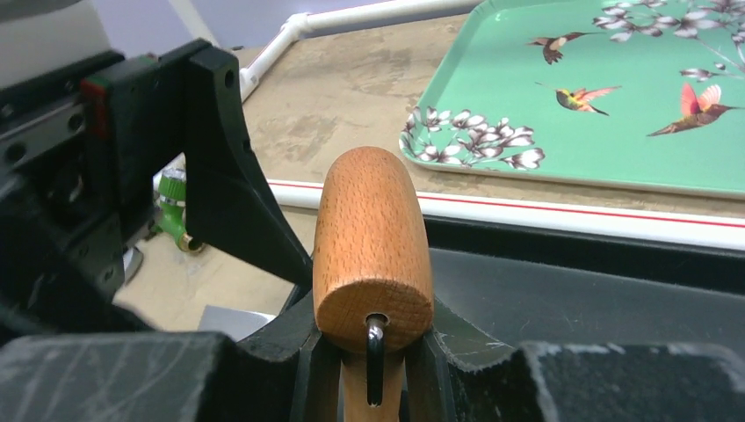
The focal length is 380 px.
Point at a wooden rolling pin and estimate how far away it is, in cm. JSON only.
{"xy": [373, 292], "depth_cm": 8.3}
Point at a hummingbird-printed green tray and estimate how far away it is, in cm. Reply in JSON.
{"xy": [585, 91], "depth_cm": 35.0}
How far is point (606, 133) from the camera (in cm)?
31.3
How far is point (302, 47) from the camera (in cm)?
65.4
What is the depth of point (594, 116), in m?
0.329
